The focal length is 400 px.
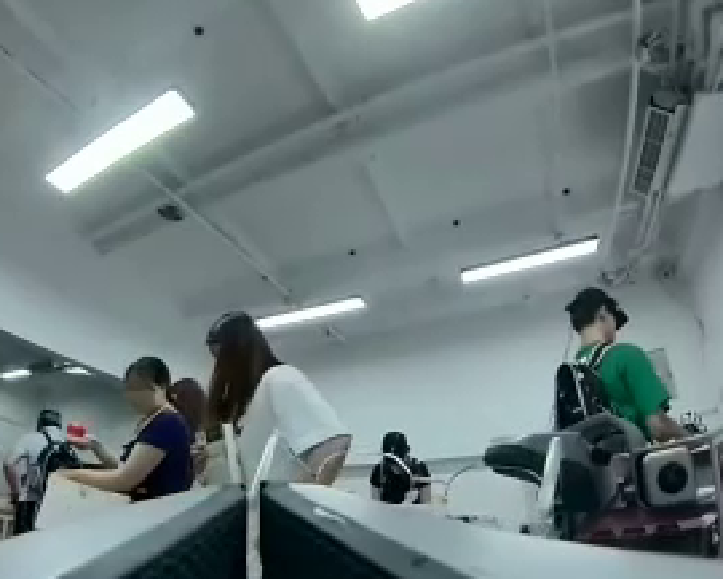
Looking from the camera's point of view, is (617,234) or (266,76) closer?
(266,76)

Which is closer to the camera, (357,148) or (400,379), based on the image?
(357,148)

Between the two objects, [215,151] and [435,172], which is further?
[435,172]

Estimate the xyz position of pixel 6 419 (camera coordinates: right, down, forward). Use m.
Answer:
(-4.566, 1.796, 3.877)

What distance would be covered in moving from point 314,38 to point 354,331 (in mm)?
3672

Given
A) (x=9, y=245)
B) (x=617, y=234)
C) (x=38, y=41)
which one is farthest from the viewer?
(x=617, y=234)

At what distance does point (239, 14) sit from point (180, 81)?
2.171ft

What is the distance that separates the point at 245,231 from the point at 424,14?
8.277 feet

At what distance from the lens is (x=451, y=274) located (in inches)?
187.60

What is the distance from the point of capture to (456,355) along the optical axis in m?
4.874

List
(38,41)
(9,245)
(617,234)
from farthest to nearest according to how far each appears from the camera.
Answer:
(617,234) → (9,245) → (38,41)

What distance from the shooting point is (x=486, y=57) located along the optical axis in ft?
8.264

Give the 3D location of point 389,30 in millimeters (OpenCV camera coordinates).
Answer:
(248, -1632, 2394)

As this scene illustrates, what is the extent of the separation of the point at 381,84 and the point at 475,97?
2.157 feet

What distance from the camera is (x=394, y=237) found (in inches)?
165.07

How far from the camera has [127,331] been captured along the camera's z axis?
3.691 meters

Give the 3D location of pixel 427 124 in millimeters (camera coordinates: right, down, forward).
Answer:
(533, -1243, 3060)

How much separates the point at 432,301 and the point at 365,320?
0.869m

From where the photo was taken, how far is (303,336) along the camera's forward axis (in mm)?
5414

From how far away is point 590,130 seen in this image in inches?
124.97

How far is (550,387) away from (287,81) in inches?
156.48

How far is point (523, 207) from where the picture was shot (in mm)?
3925

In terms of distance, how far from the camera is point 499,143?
3.264 meters
